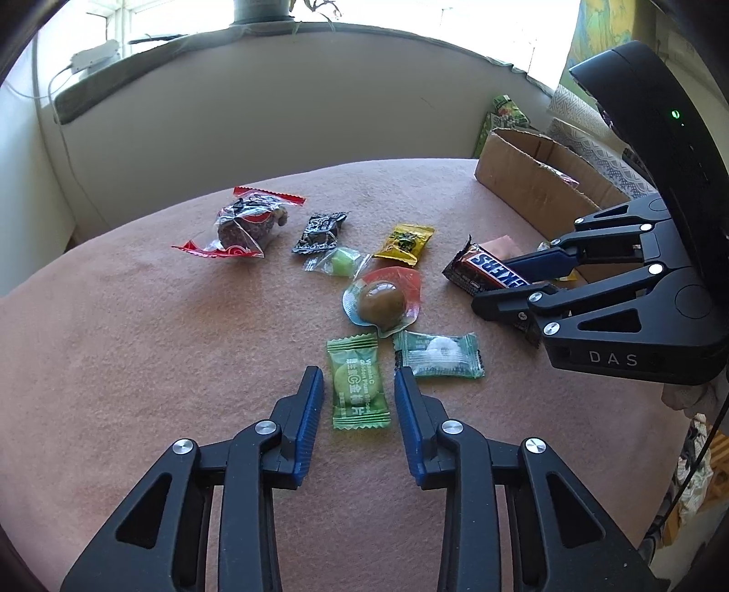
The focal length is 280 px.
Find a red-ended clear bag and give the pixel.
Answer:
[244, 223]

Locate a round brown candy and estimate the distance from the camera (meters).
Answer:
[382,301], 0.138 meters

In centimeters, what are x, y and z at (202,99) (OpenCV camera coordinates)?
(-30.8, -40.0, 37.8)

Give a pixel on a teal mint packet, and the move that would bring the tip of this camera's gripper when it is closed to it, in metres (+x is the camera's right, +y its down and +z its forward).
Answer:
[437,354], offset (0.038, -0.010, 0.000)

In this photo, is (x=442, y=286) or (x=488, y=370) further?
(x=442, y=286)

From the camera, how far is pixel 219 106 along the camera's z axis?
1.345ft

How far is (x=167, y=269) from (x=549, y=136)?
4.447ft

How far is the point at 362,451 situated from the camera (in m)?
0.105

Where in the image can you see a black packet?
(319, 232)

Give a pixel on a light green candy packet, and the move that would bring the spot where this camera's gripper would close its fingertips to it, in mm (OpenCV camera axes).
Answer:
(358, 381), offset (0, 0, -11)

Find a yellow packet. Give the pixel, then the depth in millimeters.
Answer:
(403, 244), 175 millimeters

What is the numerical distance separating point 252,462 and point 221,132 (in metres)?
0.617

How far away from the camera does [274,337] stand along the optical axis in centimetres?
13.4

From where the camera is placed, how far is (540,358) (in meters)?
0.140

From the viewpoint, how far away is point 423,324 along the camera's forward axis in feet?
0.486

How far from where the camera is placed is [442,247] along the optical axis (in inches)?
7.45

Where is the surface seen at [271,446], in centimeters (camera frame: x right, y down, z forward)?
(-2.6, 4.3, 7.3)

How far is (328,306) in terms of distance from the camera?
0.148 metres

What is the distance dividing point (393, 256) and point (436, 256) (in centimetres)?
3.5

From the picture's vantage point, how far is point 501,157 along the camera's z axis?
21.5cm

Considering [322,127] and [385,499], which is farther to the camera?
[322,127]

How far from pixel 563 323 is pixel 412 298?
0.277 ft

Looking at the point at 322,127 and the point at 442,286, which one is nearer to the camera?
the point at 442,286
